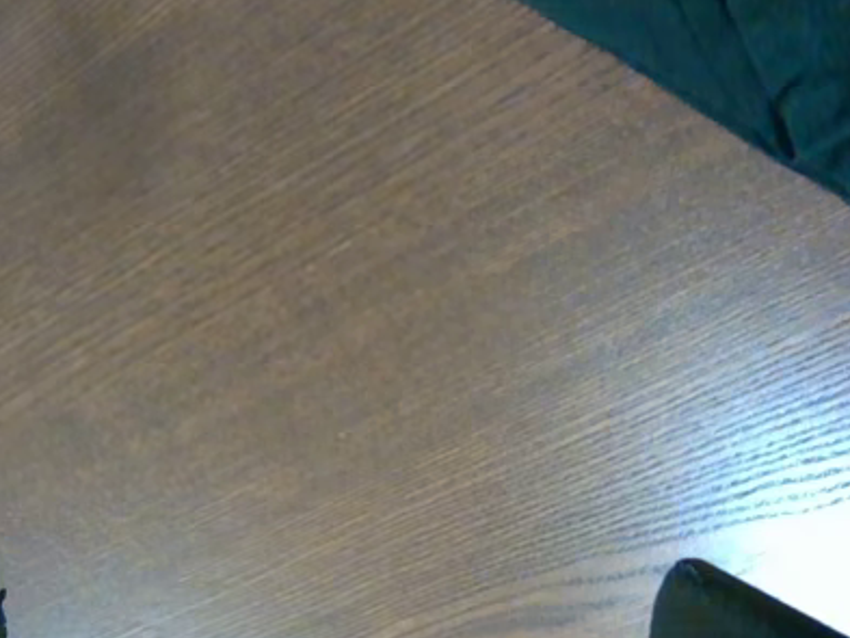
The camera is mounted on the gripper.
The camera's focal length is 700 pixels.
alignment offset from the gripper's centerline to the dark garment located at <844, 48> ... Right by 0.166 metres and up by 0.062 metres
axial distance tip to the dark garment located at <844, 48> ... 0.171 metres
